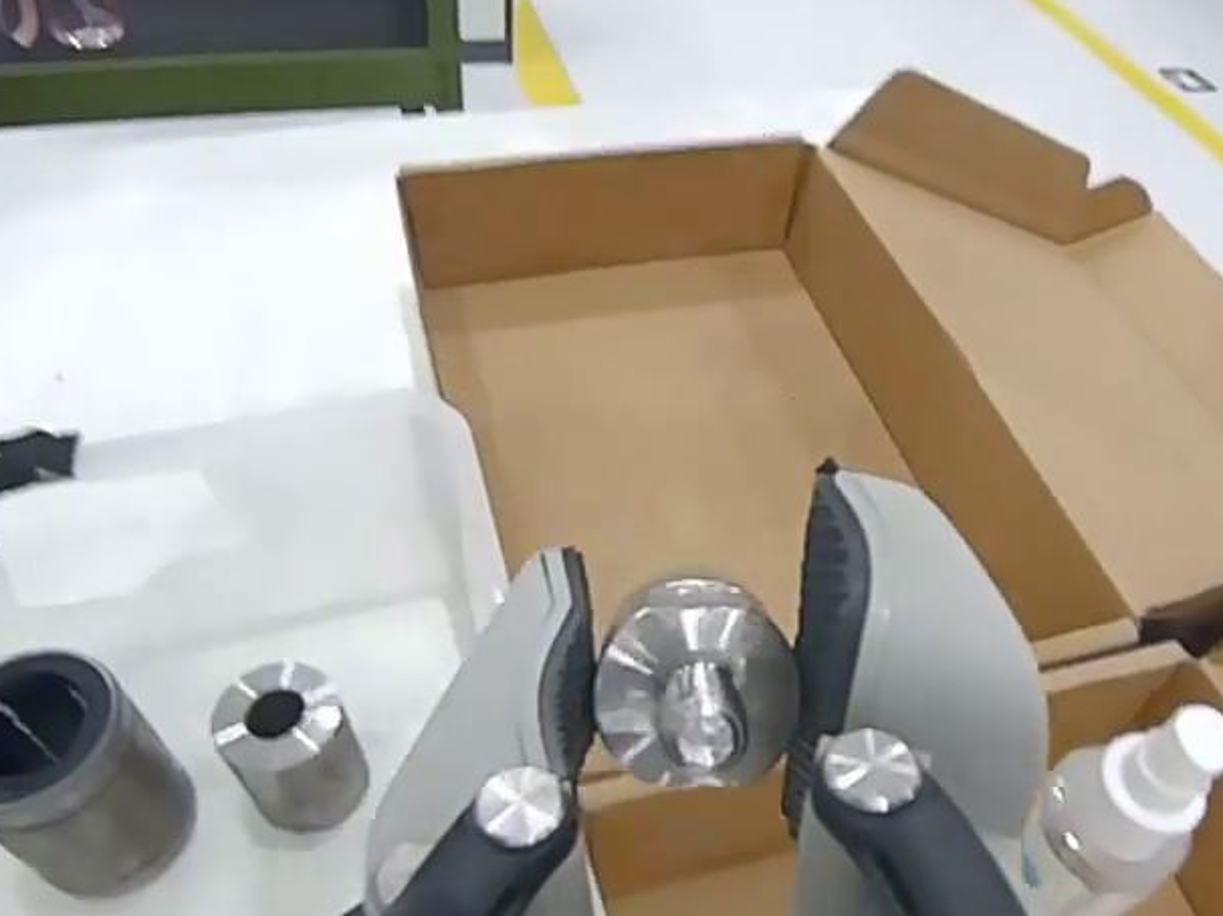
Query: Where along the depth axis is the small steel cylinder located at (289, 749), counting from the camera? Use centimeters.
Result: 29.4 centimeters.
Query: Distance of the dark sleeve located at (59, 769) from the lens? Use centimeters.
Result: Roughly 26.1 centimeters from the viewpoint.
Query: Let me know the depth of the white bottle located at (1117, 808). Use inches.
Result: Maybe 9.2 inches.
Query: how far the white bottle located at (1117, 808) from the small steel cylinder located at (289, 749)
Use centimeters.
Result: The distance is about 23.7 centimeters.
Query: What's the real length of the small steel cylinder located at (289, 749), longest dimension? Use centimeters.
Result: 6.2 centimeters.
